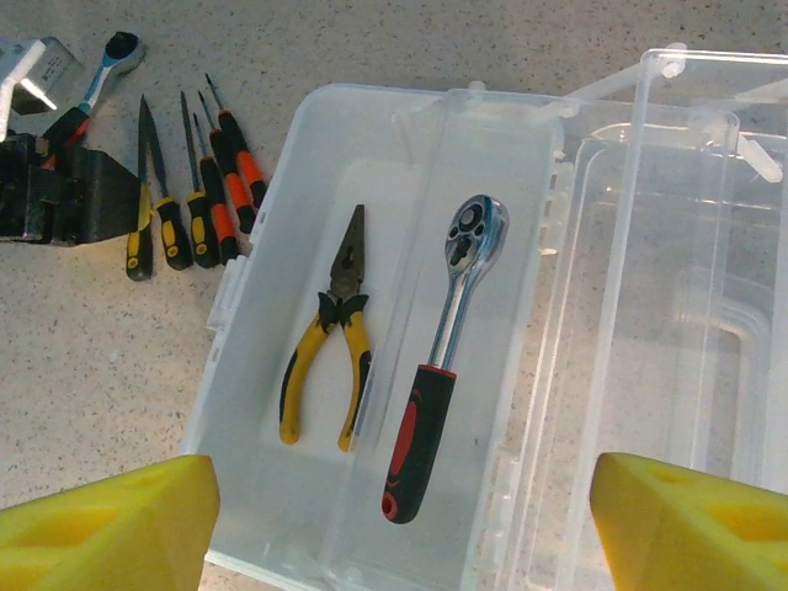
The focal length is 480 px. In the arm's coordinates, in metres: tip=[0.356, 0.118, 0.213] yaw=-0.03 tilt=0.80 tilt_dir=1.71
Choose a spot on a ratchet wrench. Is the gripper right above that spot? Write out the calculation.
Ratchet wrench: at (477, 230)
Where the gripper would land: (464, 469)
Error right in the picture ≈ 0.017 m
Error up in the picture ≈ 0.104 m
Picture right, in the arm's axes = (cos(yaw), sin(yaw)) = (cos(-0.03), sin(-0.03)) = (1.000, -0.030)
Picture up, in the arm's axes = (-sin(yaw), cos(yaw)) = (0.030, 1.000)
Move = error right · picture right + error up · picture up = 0.017 · (1.000, -0.030) + 0.104 · (0.030, 1.000) = (0.020, 0.103) m
Target = tip + move = (0.356, 0.118) + (0.020, 0.103) = (0.376, 0.221) m
Distance to move = √(0.020² + 0.103²) = 0.105 m
Lined up (within 0.02 m)? 0.105 ≥ 0.02, so no
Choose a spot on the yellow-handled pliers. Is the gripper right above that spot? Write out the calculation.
Yellow-handled pliers: at (340, 304)
Where the gripper would land: (464, 469)
Error right in the picture ≈ -0.074 m
Error up in the picture ≈ 0.101 m
Picture right, in the arm's axes = (cos(yaw), sin(yaw)) = (cos(-0.03), sin(-0.03)) = (1.000, -0.030)
Picture up, in the arm's axes = (-sin(yaw), cos(yaw)) = (0.030, 1.000)
Move = error right · picture right + error up · picture up = -0.074 · (1.000, -0.030) + 0.101 · (0.030, 1.000) = (-0.071, 0.103) m
Target = tip + move = (0.356, 0.118) + (-0.071, 0.103) = (0.285, 0.221) m
Distance to move = √((-0.071)² + 0.103²) = 0.125 m
Lined up (within 0.02 m)? 0.125 ≥ 0.02, so no
